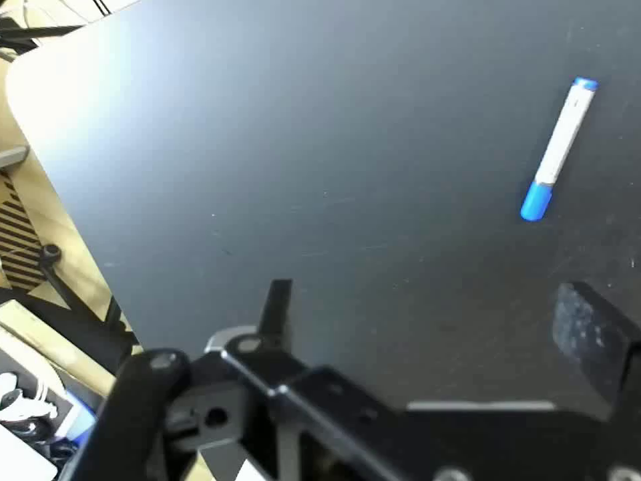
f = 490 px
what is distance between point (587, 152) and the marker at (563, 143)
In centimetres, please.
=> Approximately 2.9cm.
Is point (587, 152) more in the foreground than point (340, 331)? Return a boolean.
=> True
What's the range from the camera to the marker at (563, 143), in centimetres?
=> Approximately 42.4cm.
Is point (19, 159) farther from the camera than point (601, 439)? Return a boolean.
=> True
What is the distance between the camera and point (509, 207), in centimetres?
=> Approximately 47.4cm.
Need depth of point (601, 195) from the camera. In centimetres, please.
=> Approximately 44.6cm.
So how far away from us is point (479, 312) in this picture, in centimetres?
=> Approximately 53.6cm.
